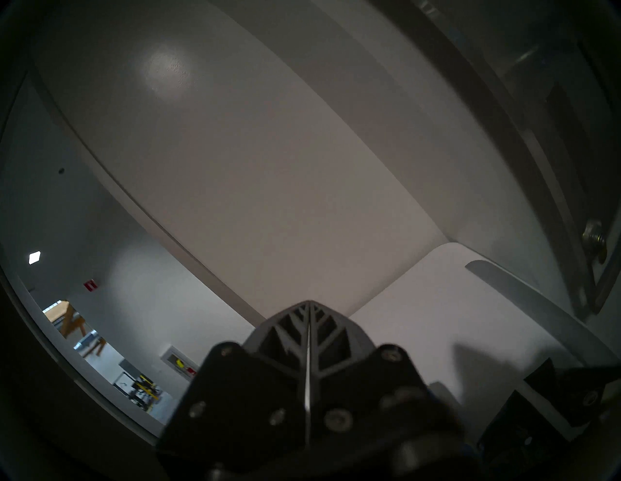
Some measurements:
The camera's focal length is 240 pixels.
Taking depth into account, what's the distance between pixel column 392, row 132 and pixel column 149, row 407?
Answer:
About 662 cm.
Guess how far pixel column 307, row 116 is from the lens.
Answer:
About 44 cm.
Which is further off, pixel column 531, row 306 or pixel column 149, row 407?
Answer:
Pixel column 149, row 407.
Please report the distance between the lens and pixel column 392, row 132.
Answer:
About 30 cm.
